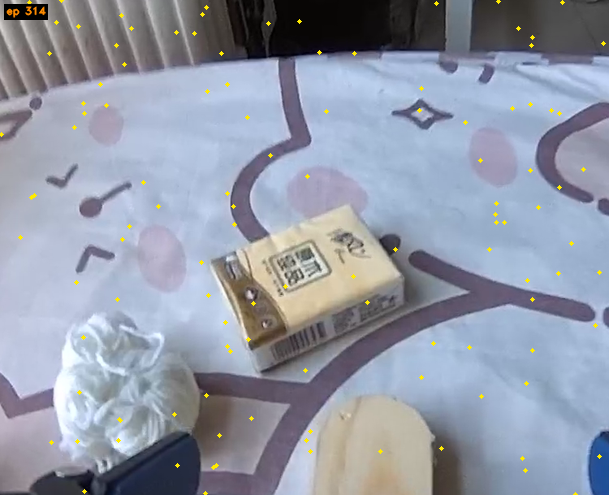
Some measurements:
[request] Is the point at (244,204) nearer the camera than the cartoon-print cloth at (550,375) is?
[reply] No
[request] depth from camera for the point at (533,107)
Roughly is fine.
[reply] 367 millimeters
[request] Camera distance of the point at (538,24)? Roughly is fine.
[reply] 776 millimeters
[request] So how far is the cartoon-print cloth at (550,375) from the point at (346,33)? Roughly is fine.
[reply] 555 millimeters
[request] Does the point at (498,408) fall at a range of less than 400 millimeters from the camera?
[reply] Yes
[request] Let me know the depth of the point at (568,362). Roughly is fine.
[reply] 249 millimeters
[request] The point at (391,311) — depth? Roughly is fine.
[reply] 282 millimeters
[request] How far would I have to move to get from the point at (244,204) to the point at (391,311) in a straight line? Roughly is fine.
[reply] 114 millimeters
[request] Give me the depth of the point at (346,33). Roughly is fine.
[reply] 700 millimeters
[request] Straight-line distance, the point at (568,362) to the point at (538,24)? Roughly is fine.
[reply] 679 millimeters
